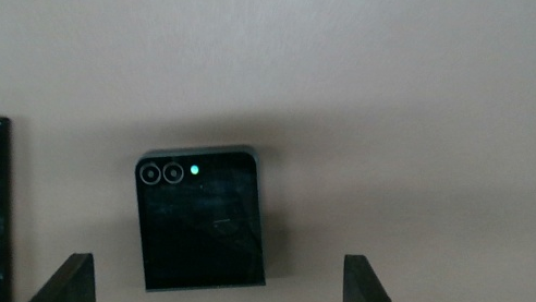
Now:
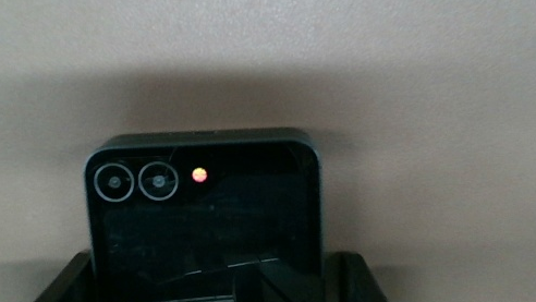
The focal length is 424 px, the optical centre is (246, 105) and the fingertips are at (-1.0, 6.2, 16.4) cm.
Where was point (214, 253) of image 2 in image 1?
[203, 212]
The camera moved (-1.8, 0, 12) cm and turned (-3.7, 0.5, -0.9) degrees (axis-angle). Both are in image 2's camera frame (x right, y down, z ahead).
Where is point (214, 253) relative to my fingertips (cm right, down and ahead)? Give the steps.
Same point in image 1: (203, 212)
Lens distortion: small
Without the rotation = (203, 212) rotated by (3.7, -0.5, 0.9) degrees = (198, 183)
Shift in y = 183 − 253 = -70 px
Pixels from centre = 183 − 105 = 78 px
Depth = (focal length × move down − pixels from centre × move ahead) ÷ shift = (424 × 0 − 78 × 12) ÷ (-70) = (0 − 936) ÷ (-70) = -936 ÷ (-70) = 13.4 cm
Right of the camera = (x − centre x) × depth ÷ focal length = (214 − 246) × 13.4 ÷ 424 = -1.0 cm
Down from the camera = (y − centre y) × depth ÷ focal length = (253 − 105) × 13.4 ÷ 424 = 4.7 cm
From the fingertips = (right, down, depth) − fingertips = (-1.0, 4.7, 13.4) − (-1.0, 6.2, 16.4) = (0.0, -1.5, -3.0) cm
Between the fingers? maybe
